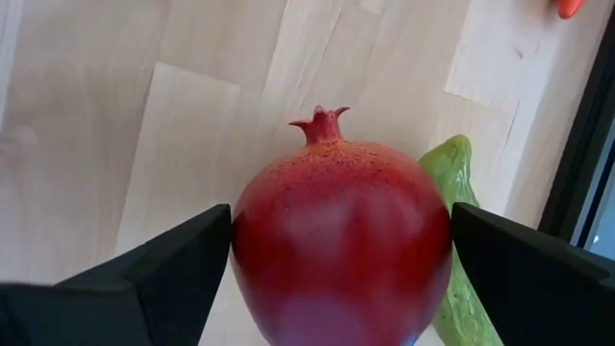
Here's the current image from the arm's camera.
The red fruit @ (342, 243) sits 2.5 cm from the gripper's fingertips.
